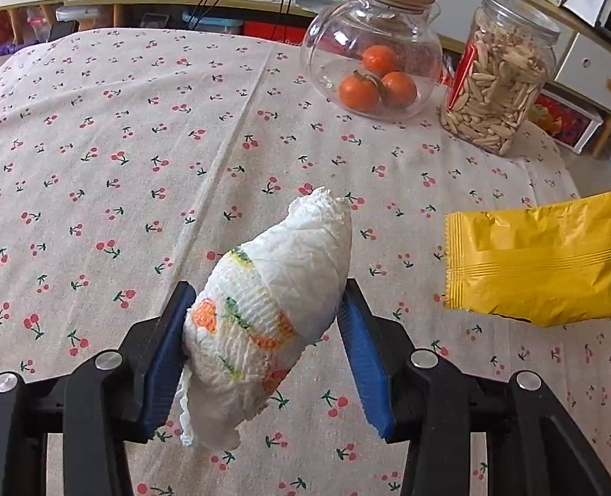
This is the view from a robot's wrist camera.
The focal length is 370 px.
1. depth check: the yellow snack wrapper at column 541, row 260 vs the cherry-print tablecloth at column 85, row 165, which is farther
The cherry-print tablecloth lies farther out.
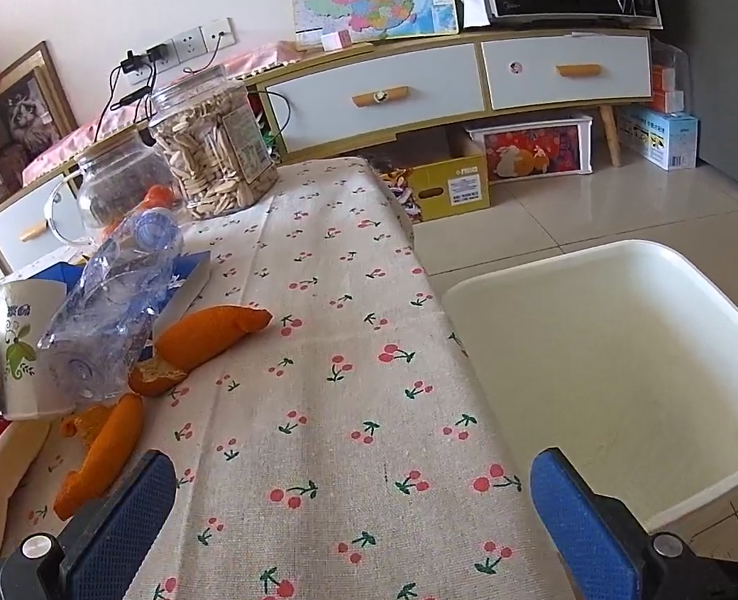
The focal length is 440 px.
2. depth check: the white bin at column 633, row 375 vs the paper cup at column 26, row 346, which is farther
The white bin lies farther out.
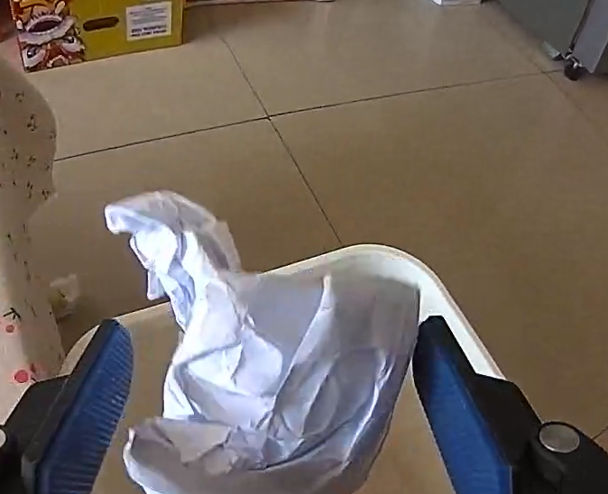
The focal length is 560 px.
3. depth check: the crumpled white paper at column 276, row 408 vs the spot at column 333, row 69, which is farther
The spot at column 333, row 69 lies farther out.
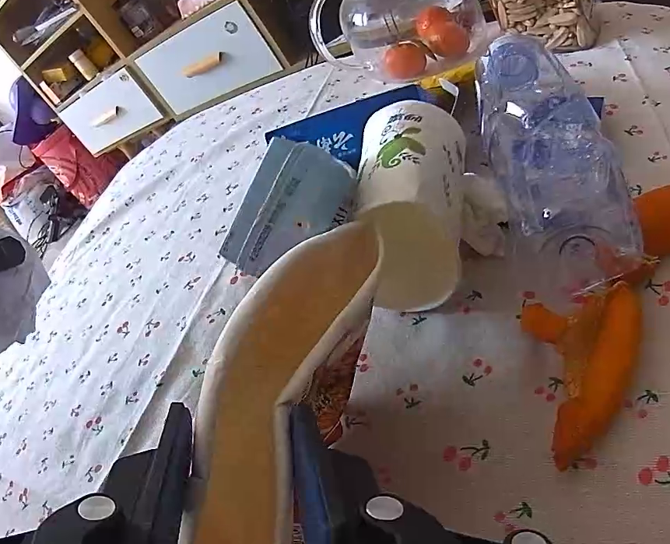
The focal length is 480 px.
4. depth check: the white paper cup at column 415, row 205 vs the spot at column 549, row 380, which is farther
The spot at column 549, row 380 lies farther out.
